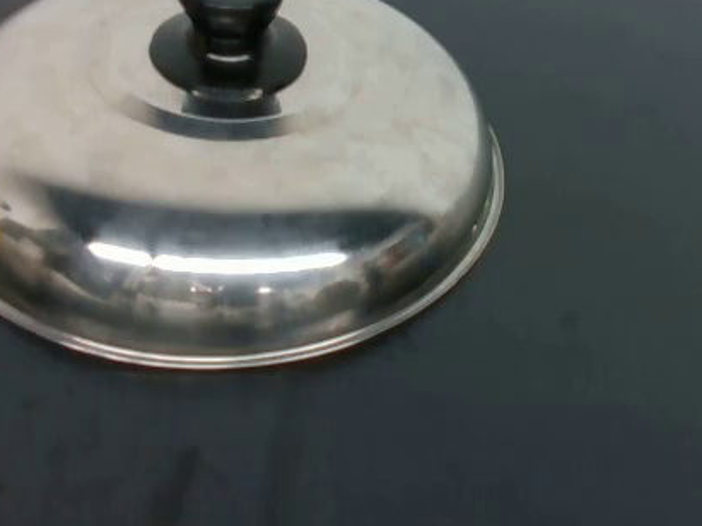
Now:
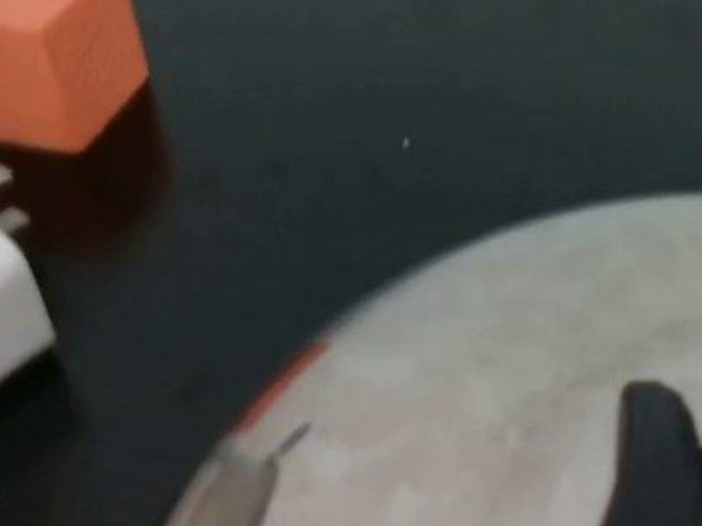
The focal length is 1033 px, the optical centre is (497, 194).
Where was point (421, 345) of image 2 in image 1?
[60, 8]
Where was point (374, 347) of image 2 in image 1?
[39, 11]
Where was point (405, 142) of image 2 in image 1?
out of view
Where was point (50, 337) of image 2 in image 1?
out of view
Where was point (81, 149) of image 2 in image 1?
out of view
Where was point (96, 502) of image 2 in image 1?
out of view
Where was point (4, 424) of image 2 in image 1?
out of view
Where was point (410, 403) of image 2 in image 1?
[58, 23]
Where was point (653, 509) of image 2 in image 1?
on the gripper
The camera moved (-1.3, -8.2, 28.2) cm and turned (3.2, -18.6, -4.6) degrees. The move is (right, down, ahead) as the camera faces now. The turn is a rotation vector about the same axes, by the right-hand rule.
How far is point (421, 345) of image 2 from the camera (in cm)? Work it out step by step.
Match in image 1: (60, 8)
Lens distortion: small
Corrected for the turn = (60, 8) rotated by (-3.2, 18.6, 4.6) degrees = (433, 60)
Parallax in y = 60 - 345 = -285 px
Pixels from centre = 60 - 194 = -134 px
Depth = (focal length * move down - pixels from centre * move ahead) / parallax = (1033 * (-8.2) - (-134) * 28.2) / (-285) = (-8470.6 - (-3778.8)) / (-285) = -4691.8 / (-285) = 16.5 cm
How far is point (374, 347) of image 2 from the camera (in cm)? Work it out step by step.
Match in image 1: (39, 11)
Lens distortion: small
Corrected for the turn = (39, 11) rotated by (-3.2, 18.6, 4.6) degrees = (415, 62)
Parallax in y = 62 - 347 = -285 px
Pixels from centre = 62 - 194 = -132 px
Depth = (focal length * move down - pixels from centre * move ahead) / parallax = (1033 * (-8.2) - (-132) * 28.2) / (-285) = (-8470.6 - (-3722.4)) / (-285) = -4748.2 / (-285) = 16.7 cm
